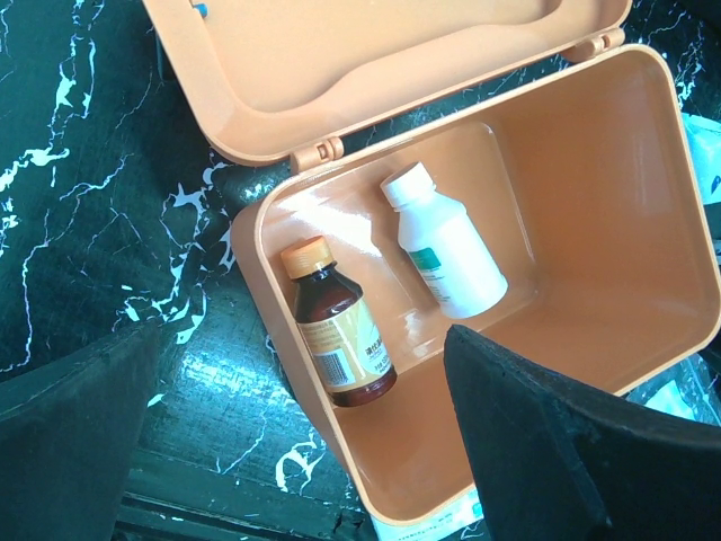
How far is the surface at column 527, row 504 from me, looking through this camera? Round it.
Depth: 4 inches.
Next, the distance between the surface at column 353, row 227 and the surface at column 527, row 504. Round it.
They're about 9 inches apart.
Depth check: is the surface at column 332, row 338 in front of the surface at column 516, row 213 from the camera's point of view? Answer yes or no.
yes
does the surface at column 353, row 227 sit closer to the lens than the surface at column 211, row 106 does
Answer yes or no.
no
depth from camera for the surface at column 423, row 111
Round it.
Estimated at 13 inches.
